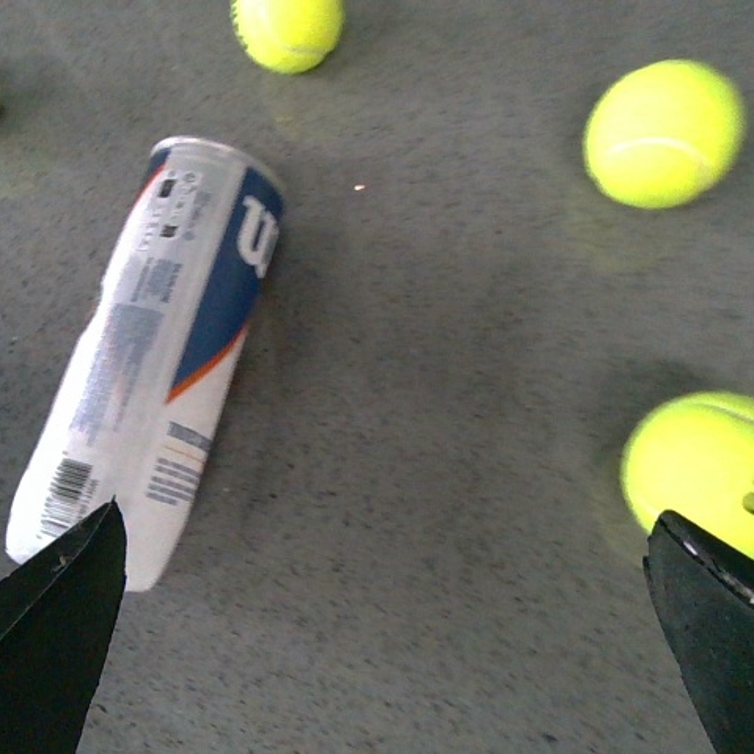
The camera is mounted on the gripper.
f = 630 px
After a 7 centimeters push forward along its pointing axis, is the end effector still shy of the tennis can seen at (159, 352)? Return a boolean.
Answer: true
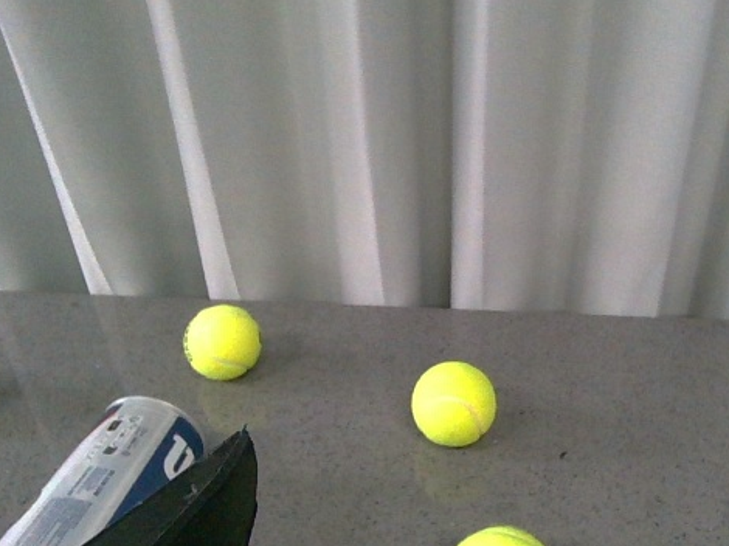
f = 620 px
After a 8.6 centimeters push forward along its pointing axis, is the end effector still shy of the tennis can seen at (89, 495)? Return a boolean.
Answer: true
